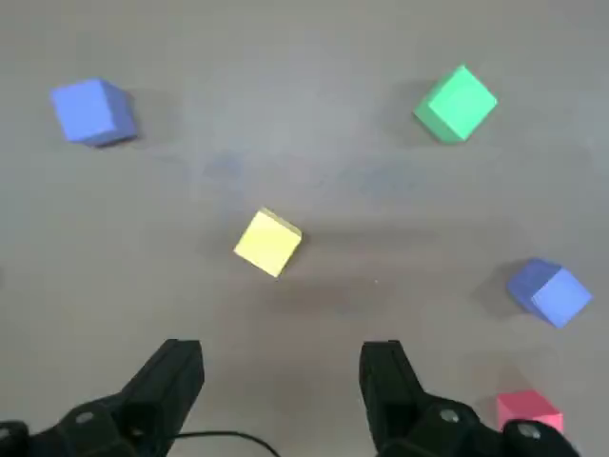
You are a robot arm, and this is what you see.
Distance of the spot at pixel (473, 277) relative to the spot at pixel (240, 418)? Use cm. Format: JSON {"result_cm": 39.9}
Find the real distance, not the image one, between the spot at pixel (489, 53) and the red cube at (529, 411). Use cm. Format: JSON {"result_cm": 48.8}
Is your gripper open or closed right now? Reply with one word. Open
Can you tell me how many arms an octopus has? An octopus has eight arms.
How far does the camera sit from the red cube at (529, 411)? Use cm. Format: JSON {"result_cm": 50.4}
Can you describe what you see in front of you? I see a plain grey surface with five coloured cubes spread across it: two blue, one green, one yellow and one pinkish-red. The two black fingers of my gripper reach in from the bottom of the view, with a thin black cable between them.
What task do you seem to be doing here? I seem to be getting ready to pick up one of the coloured cubes.
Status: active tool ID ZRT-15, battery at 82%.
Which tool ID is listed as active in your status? It's ZRT-15.
